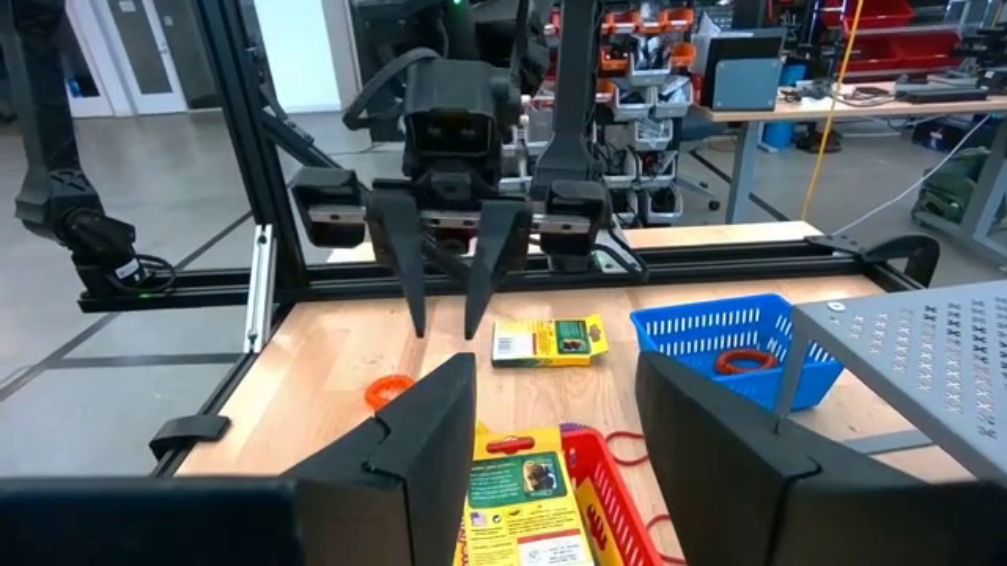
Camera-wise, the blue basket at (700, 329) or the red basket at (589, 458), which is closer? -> The red basket.
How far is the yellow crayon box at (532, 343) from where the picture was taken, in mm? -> Roughly 527 millimeters.
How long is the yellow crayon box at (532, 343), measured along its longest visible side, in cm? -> Roughly 11.6 centimeters.
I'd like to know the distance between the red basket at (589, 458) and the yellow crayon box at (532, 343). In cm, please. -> Roughly 19.4 centimeters.
